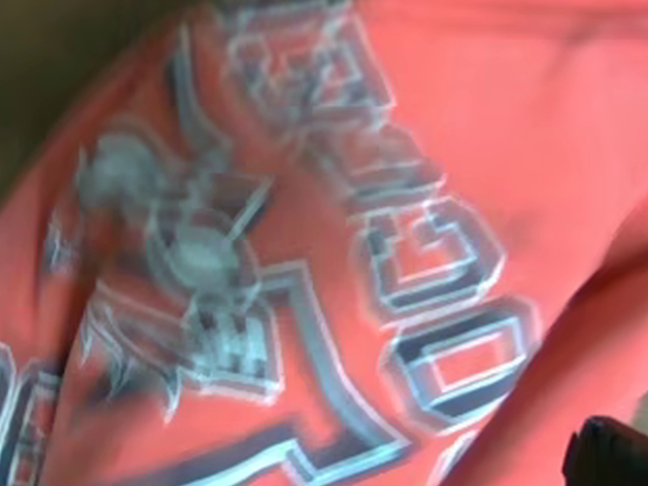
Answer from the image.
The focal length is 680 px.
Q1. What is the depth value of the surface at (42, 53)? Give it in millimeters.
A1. ~210 mm

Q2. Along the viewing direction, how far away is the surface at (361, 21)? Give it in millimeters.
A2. ~243 mm

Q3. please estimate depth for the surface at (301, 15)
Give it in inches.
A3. ~9.1 in

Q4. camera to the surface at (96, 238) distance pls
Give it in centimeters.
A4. ~19.9 cm

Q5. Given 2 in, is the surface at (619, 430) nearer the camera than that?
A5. No

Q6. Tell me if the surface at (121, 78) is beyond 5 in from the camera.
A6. Yes

